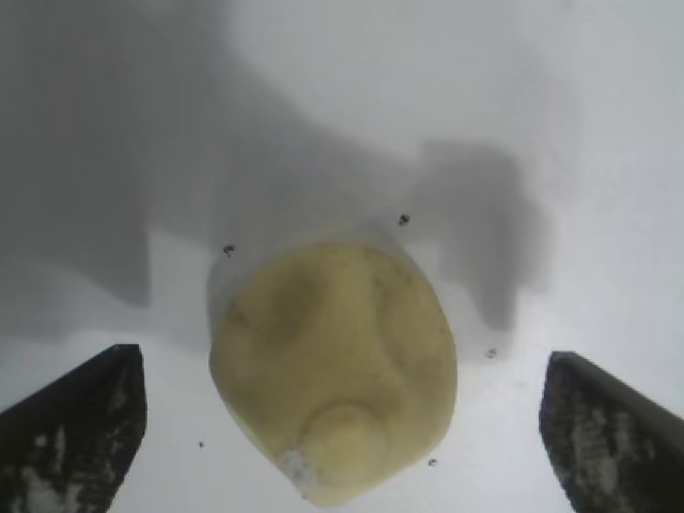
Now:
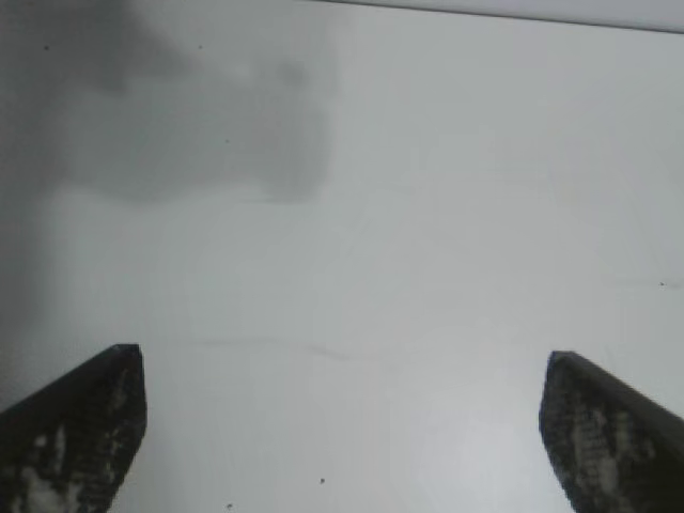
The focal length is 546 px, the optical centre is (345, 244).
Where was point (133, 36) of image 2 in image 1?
out of view
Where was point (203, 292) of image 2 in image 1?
out of view
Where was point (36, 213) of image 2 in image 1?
out of view
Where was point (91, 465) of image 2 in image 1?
on the gripper
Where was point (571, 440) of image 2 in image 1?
on the gripper
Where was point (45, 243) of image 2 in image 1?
out of view
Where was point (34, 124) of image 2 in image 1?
out of view
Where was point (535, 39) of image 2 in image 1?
out of view
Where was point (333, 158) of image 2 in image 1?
out of view
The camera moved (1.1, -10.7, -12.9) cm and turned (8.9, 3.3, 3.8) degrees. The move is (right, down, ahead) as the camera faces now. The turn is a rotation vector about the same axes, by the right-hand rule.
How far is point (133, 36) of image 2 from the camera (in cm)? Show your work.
In image 1: out of view, so can't triangulate
Estimated depth ≈ 26.2 cm
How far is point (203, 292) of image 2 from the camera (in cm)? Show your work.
In image 1: out of view, so can't triangulate
Estimated depth ≈ 26.5 cm
